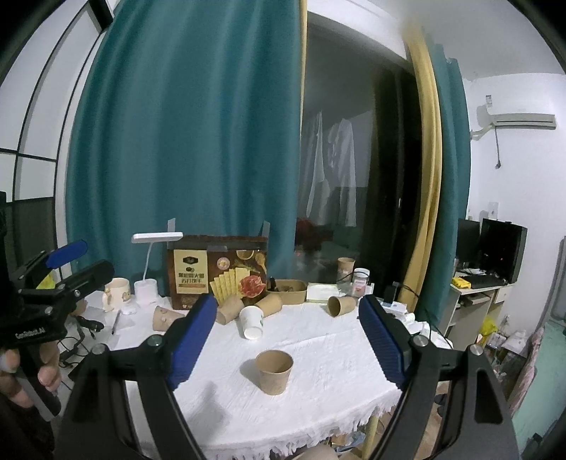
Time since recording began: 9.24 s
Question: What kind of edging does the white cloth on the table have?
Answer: The cloth has a fringed edge.

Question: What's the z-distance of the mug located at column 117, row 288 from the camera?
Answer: 55.3 cm

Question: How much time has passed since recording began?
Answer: 9.24 s

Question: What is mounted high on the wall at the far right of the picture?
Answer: It is a white air conditioner.

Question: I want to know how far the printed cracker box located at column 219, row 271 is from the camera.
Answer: 68.5 cm

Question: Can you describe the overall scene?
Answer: A robot gripper reaches toward a table in a room with tall curtains and a large dark window. Several cups, a printed box and a lamp are on the table. A desk with a computer monitor stands in the background on the right.

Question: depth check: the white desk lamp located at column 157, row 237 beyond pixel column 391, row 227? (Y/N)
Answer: N

